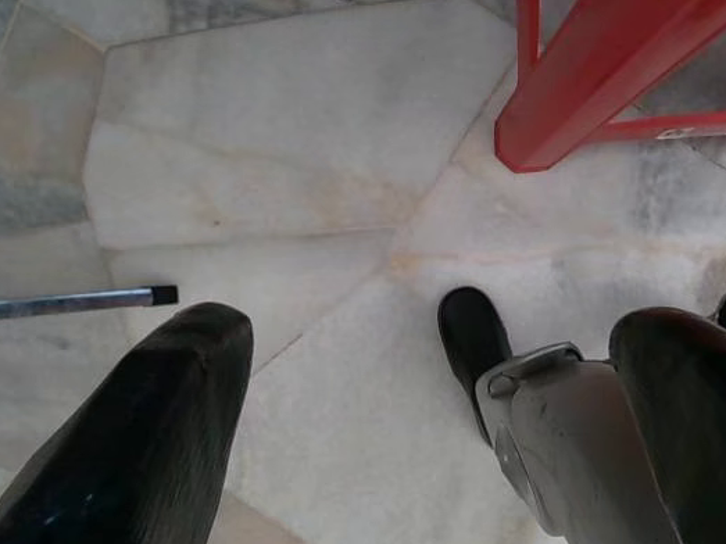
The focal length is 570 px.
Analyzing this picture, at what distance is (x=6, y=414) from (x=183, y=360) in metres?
0.738

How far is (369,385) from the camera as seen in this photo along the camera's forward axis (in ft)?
2.114

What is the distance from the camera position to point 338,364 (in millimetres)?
648

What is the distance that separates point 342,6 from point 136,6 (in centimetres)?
23.5

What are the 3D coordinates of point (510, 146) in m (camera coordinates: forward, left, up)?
(0.588, -0.154, 0.131)

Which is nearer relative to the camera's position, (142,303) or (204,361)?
(204,361)

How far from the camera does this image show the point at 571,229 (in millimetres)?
626

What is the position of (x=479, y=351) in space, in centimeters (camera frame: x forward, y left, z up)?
(59.5, -12.4, -8.5)

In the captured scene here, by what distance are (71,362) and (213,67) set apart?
14.91 inches

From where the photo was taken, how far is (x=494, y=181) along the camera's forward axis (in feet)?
2.076

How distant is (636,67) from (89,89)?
0.589 m

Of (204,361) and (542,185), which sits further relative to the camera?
(542,185)

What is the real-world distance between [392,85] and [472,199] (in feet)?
0.514

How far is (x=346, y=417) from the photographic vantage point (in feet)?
2.119

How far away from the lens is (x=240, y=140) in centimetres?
65.9

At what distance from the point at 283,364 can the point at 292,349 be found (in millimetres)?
20

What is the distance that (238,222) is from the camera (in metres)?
0.659

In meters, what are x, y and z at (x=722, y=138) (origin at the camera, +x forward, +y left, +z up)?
(0.609, -0.399, 0.149)

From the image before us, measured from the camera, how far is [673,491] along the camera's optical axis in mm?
82

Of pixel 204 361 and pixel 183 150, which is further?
pixel 183 150

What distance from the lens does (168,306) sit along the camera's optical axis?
2.185 ft
